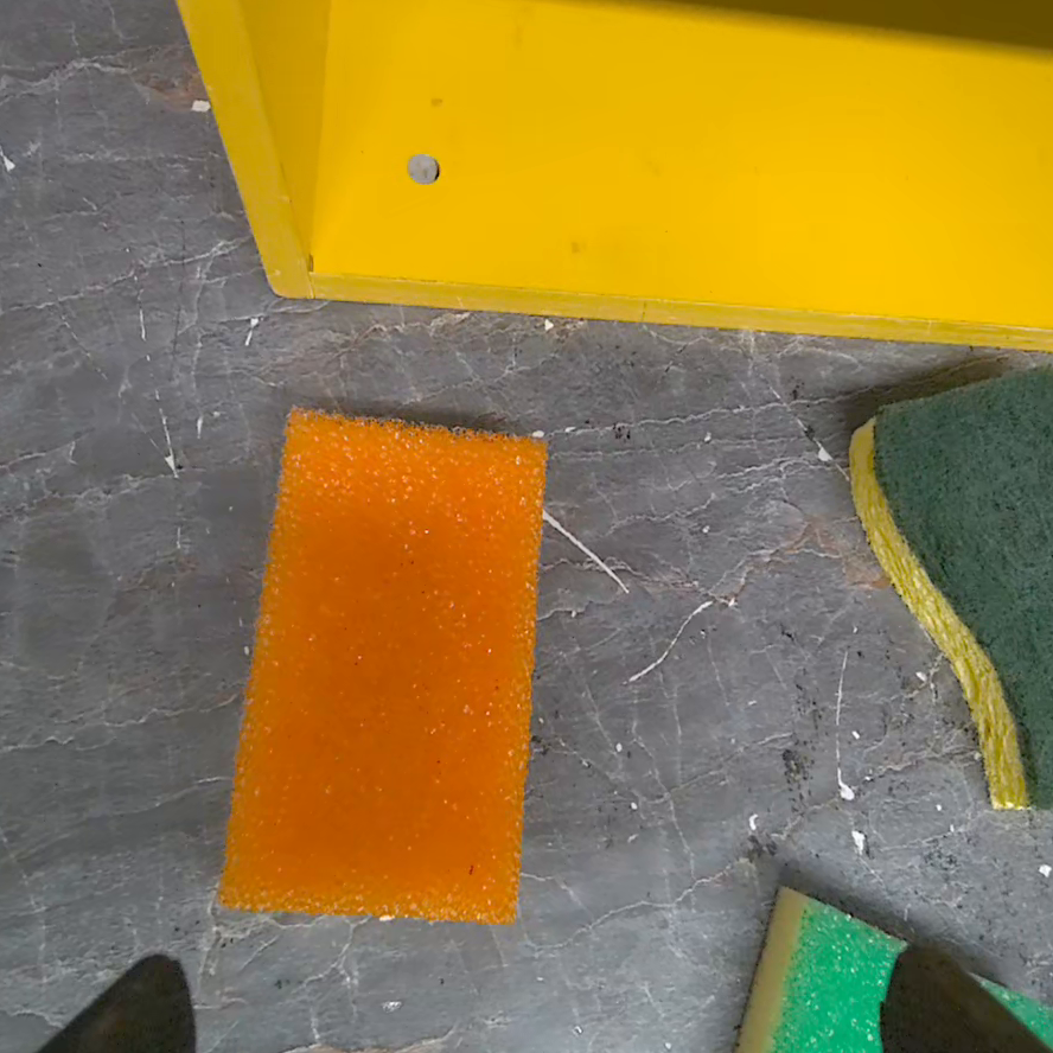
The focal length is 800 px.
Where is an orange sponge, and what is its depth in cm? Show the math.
Location: (381, 763)
Edges: (254, 657), (529, 690)
Size in the image = √((529 - 254)² + (690 - 657)²) = 277 px
True size ≈ 6.7 cm
Distance from the camera = focal length · true size / size in the image = 800 · 6.7 / 277 = 19.4 cm
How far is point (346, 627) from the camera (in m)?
0.195
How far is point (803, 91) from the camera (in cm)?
26.8
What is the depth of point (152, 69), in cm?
25.2
